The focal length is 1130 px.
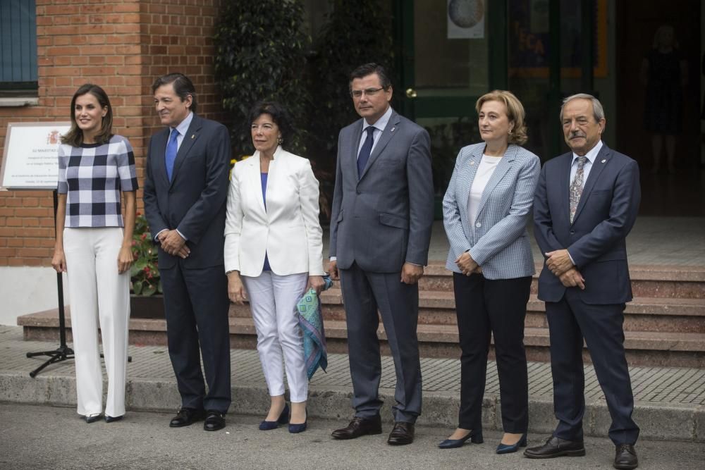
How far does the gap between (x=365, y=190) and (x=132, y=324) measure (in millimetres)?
3158

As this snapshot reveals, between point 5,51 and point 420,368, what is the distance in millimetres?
5381

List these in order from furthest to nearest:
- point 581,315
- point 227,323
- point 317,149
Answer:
point 317,149 → point 227,323 → point 581,315

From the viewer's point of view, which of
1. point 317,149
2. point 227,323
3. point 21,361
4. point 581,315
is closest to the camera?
point 581,315

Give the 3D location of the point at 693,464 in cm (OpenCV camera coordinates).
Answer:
(180, 121, 596)

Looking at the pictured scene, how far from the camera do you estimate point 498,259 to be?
6078 millimetres

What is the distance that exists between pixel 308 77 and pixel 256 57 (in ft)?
5.15

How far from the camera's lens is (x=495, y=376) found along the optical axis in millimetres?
7379

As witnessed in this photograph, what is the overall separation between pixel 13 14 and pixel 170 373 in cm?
431

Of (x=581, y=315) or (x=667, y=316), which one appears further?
(x=667, y=316)

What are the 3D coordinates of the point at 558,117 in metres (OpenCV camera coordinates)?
(2.31, -1.32, 12.66)

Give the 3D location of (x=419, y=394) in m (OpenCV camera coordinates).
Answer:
(0.38, 0.92, 6.51)

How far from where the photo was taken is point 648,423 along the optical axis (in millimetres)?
6461

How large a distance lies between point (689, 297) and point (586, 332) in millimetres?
2433

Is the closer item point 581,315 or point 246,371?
point 581,315

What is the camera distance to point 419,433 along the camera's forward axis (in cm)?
674

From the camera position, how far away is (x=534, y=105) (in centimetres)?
1256

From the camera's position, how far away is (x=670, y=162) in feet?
54.4

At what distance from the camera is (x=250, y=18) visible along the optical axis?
10.1 m

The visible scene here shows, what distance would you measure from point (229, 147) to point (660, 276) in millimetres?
3310

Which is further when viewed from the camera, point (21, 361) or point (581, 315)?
point (21, 361)

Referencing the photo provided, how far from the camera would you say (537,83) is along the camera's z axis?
12508mm

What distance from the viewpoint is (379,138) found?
646 centimetres
